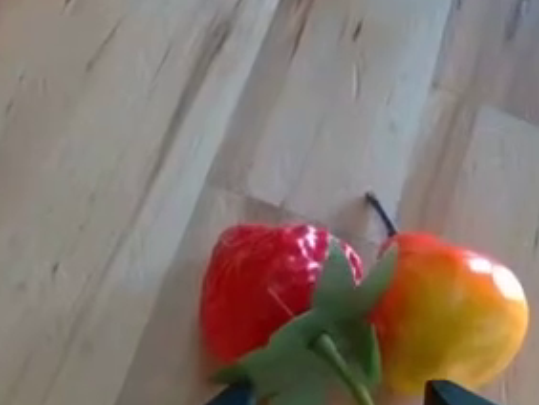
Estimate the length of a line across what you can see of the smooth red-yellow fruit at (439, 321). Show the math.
Actual span ≈ 2.9 cm
Endpoints: (376, 305), (522, 344)
Span in the image = √((522 - 376)² + (344 - 305)²) = 151 px
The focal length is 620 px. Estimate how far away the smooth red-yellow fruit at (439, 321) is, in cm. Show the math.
Depth = focal length × actual span / span in the image = 620 × 2.9 / 151 = 11.9 cm
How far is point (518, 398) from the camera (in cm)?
13.8
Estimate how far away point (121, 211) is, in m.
0.132
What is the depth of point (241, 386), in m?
0.100
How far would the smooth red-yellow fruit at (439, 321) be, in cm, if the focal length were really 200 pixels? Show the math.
Depth = focal length × actual span / span in the image = 200 × 2.9 / 151 = 3.8 cm
